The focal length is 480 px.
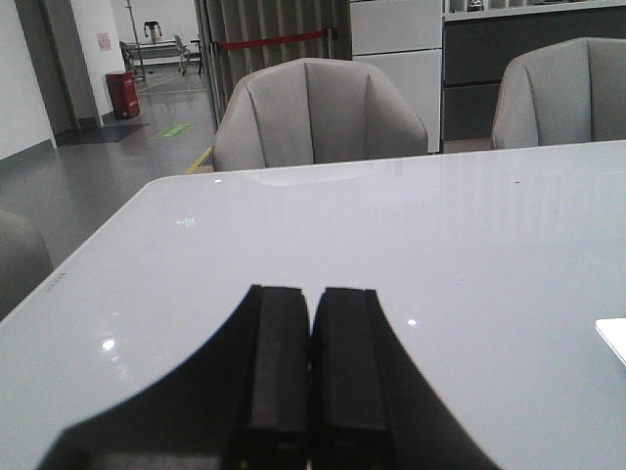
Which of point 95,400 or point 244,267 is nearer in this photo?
point 95,400

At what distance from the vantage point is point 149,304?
49.9 centimetres

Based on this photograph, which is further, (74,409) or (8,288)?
(8,288)

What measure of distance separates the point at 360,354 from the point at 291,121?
111.3 cm

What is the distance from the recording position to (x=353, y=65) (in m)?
1.177

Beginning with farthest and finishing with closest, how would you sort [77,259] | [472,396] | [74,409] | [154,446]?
[77,259] > [74,409] > [472,396] > [154,446]

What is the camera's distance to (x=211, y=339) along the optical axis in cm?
9.1

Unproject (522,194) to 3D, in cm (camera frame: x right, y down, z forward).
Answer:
(29.4, -2.7, 67.8)

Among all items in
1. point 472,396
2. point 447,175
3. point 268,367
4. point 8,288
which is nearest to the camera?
point 268,367

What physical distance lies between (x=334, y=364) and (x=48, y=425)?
1.172 ft

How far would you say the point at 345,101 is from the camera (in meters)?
1.157

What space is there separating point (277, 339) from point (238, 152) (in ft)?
3.333

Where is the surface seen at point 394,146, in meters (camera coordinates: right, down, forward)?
(0.187, -0.154, 1.107)

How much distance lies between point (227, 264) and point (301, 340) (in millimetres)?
481

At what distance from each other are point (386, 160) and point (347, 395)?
0.838m

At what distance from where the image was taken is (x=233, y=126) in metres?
1.095

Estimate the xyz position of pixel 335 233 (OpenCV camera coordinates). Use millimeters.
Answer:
(27, 26, 617)

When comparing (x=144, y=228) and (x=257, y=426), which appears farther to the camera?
(x=144, y=228)

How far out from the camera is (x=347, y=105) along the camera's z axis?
3.791 ft

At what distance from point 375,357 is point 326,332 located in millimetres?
12

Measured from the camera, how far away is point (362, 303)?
0.354 feet

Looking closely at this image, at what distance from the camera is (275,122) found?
115.6 centimetres

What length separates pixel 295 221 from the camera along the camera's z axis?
66.7cm
